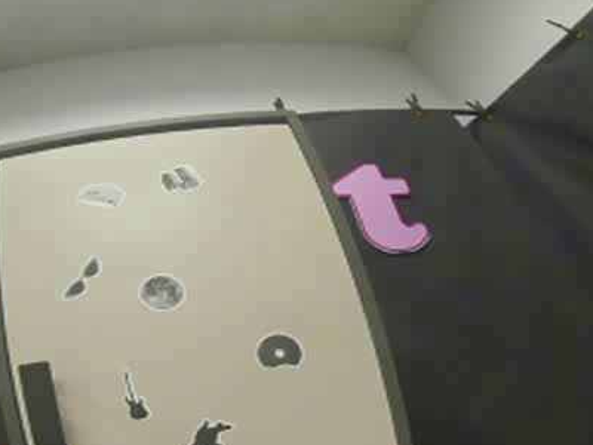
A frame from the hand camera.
Input: farther from camera: the surface at x=189, y=307 or the surface at x=91, y=433?
Output: surface at x=189, y=307
Input: How far back from the black vertical handle at x=46, y=422 is the surface at x=8, y=165 along the optical axis (cm)?
Output: 16.0
Input: In three-dimensional space, how far apart are the surface at x=254, y=235 and the black vertical handle at x=46, y=422 (cm)?
Output: 29.9
